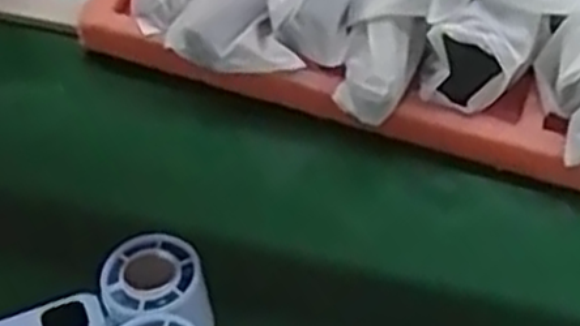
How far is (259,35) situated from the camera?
726mm

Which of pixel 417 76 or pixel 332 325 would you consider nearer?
pixel 332 325

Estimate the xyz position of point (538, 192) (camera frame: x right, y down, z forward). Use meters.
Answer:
(0.179, 0.021, 0.705)

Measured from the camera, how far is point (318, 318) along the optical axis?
1.880 feet

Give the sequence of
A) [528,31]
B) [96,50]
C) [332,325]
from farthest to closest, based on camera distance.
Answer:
1. [96,50]
2. [528,31]
3. [332,325]

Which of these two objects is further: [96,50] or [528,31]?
[96,50]

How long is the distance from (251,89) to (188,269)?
0.711 feet

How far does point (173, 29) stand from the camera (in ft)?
2.27

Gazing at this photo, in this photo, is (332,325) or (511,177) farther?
(511,177)

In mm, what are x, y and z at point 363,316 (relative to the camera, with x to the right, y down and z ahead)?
(43, 89, 573)

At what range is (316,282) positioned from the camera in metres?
0.57

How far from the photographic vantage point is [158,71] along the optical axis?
0.73 metres

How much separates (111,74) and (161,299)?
285 mm

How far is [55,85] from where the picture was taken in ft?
2.51

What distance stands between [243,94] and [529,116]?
0.21 m

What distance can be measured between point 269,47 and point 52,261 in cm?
21.4

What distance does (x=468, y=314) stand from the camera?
56.9cm

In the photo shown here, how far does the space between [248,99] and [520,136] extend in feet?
0.65

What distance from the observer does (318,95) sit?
70.8 centimetres

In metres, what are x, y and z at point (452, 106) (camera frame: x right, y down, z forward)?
(0.115, -0.040, 0.691)

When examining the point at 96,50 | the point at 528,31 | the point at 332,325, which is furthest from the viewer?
the point at 96,50

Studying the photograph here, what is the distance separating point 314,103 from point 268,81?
3.7 cm

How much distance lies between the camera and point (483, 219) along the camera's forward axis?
28.45 inches
